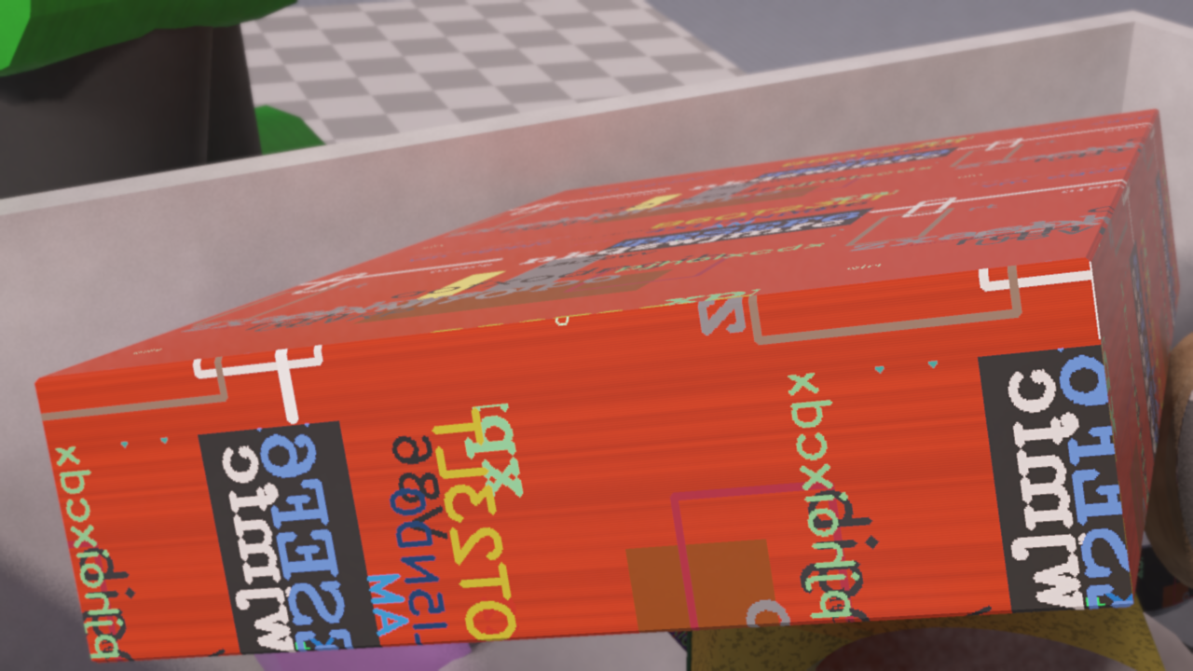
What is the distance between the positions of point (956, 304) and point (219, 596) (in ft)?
0.49

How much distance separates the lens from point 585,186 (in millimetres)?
655

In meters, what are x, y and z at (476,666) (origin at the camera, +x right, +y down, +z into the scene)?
(-0.038, 0.105, 0.599)

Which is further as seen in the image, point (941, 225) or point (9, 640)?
point (9, 640)

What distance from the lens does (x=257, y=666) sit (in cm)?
65.3

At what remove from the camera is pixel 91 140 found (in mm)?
615

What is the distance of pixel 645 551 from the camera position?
327mm

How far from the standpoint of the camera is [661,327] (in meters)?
0.32

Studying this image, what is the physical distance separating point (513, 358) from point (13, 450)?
29.6 centimetres

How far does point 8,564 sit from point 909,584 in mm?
361

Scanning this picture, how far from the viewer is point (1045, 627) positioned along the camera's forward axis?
0.44m

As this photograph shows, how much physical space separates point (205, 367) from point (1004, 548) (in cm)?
14.6

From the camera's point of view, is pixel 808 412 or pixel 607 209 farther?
pixel 607 209

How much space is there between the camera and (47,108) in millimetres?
609

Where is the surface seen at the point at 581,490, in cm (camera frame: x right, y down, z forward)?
(-0.3, 2.7, 32.9)

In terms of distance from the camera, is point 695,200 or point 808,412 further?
point 695,200

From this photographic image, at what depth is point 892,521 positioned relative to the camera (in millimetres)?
312
